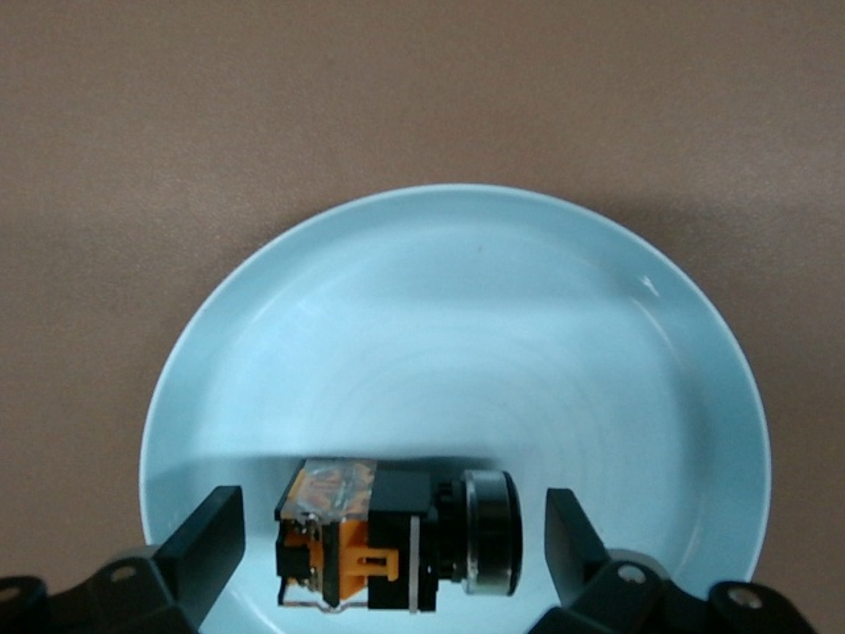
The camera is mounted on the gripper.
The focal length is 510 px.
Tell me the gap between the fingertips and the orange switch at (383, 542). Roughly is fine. About 3 cm from the orange switch at (383, 542).
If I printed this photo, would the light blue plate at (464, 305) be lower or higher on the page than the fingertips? In the photo, the light blue plate at (464, 305) appears higher than the fingertips.
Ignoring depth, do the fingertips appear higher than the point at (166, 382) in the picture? No.
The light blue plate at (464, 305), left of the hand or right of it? Right, that's it.
